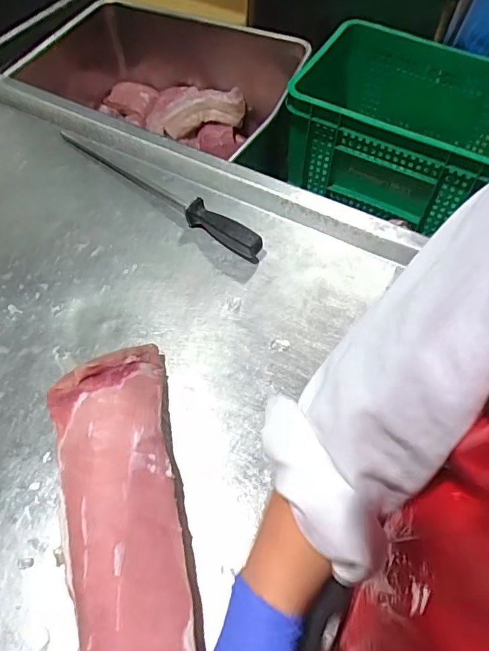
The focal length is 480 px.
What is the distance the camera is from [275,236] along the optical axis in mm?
702

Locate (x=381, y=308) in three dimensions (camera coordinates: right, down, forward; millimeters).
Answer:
(86, -11, 302)

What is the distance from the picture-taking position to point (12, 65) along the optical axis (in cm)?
135.2

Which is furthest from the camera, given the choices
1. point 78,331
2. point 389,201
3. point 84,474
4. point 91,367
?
point 389,201

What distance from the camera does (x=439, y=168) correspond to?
0.991 m

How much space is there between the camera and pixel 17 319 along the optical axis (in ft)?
2.101

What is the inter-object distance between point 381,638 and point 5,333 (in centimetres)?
54.6

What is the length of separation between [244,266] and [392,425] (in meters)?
0.426

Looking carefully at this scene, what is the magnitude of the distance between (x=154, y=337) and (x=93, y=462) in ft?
0.628

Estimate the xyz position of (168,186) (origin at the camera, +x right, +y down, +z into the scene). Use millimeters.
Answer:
(-116, -213, 739)

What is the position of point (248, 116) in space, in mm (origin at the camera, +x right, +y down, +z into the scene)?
(11, -641, 1476)

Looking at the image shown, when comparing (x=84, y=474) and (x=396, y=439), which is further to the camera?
(x=84, y=474)

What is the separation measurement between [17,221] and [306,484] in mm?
611

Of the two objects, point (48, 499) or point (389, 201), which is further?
point (389, 201)

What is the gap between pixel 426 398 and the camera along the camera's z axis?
0.273 metres

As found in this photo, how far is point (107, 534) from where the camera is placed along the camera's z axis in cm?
44.4

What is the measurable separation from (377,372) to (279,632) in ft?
0.574

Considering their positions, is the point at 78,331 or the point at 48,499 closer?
the point at 48,499

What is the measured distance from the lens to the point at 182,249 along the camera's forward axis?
2.276 feet

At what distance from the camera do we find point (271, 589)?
0.998 feet

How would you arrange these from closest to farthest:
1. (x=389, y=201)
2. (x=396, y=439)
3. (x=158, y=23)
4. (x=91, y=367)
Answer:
(x=396, y=439) → (x=91, y=367) → (x=389, y=201) → (x=158, y=23)

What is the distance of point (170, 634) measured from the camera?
414 millimetres

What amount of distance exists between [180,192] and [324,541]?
1.904 ft
